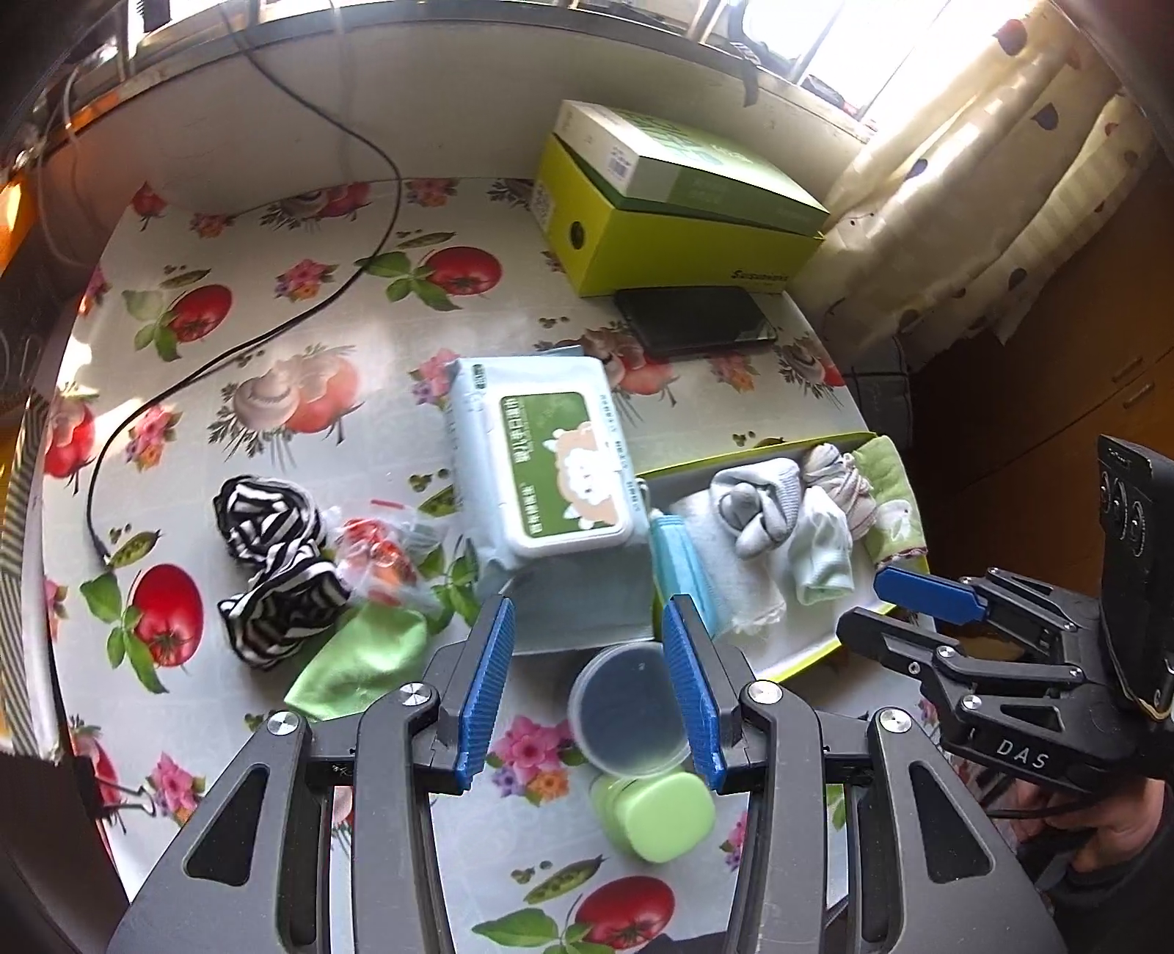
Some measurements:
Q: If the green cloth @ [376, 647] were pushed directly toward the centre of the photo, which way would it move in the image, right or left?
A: Right
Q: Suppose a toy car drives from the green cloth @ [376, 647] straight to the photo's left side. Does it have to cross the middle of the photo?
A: No
